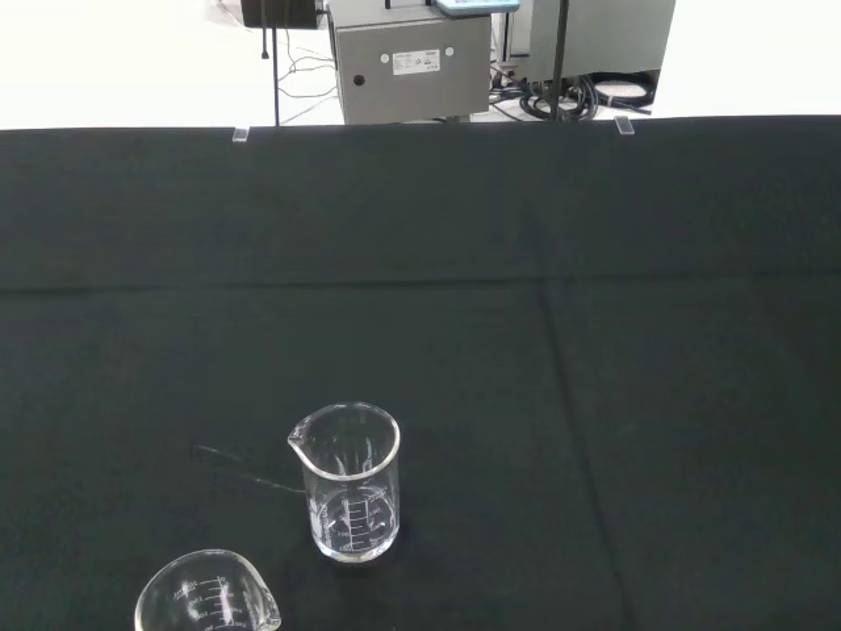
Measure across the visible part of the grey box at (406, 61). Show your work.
True size ~ 37.3 cm
Endpoints: (337, 61), (488, 61)
Apparent size = 488 - 337 = 151 px
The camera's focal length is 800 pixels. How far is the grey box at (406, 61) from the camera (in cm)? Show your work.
Distance = focal length * true size / apparent size = 800 * 37.3 / 151 = 197.6 cm
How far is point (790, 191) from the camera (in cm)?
93.9
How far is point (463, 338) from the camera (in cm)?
74.5
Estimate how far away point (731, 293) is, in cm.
79.6
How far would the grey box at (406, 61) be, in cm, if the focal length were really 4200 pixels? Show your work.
Distance = focal length * true size / apparent size = 4200 * 37.3 / 151 = 1037.5 cm
